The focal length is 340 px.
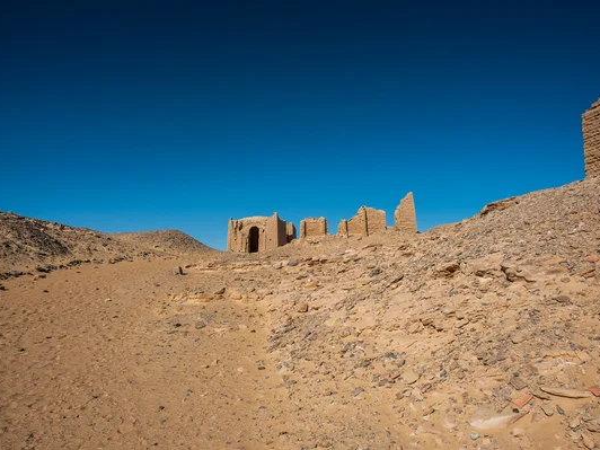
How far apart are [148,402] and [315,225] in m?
20.6

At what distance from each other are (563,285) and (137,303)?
13.5 meters

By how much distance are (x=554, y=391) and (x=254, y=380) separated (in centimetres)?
578

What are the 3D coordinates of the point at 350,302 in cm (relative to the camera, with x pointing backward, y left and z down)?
(-931, -138, 213)

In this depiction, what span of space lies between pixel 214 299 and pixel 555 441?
1133cm

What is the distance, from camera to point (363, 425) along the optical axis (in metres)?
5.23

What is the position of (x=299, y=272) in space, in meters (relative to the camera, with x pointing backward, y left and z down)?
(-14.22, 0.00, 1.97)

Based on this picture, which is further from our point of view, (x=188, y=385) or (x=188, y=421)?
(x=188, y=385)

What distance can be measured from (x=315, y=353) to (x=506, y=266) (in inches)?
178

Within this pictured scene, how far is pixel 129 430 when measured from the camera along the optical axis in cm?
613

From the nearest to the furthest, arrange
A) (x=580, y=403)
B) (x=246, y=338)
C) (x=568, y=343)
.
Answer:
(x=580, y=403) < (x=568, y=343) < (x=246, y=338)

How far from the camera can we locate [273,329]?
1027 centimetres

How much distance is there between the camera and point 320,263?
13796mm

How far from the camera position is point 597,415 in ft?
11.5

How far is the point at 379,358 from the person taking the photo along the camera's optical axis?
6.72m

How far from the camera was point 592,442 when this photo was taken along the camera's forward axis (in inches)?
129

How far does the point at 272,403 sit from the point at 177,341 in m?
4.45

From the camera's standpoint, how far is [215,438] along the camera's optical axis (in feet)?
19.1

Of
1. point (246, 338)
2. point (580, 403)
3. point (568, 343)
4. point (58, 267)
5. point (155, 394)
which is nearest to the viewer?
point (580, 403)

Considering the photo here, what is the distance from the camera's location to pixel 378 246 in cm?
1313

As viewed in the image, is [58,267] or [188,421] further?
[58,267]

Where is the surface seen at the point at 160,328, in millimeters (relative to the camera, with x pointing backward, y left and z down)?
(-11053, 4385, 3288)

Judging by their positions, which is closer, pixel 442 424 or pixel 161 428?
pixel 442 424
